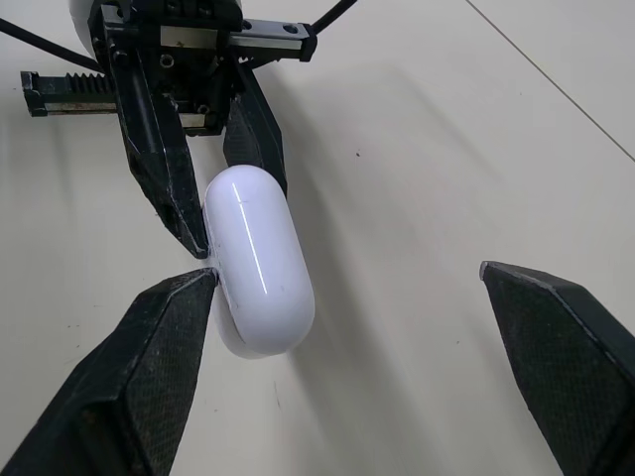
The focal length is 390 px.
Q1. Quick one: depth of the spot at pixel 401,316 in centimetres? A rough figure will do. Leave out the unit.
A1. 19

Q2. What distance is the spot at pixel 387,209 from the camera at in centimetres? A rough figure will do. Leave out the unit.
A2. 22

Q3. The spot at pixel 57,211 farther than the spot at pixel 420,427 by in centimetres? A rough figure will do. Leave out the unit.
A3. 6

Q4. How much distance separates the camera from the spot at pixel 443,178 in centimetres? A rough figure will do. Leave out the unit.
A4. 23

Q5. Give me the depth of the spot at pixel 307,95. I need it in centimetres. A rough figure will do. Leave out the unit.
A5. 26

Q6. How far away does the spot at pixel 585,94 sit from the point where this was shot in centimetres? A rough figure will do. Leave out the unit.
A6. 26

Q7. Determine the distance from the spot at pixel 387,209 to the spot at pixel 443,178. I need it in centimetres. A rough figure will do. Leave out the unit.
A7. 4

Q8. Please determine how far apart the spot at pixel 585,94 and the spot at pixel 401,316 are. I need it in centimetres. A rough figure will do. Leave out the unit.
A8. 20

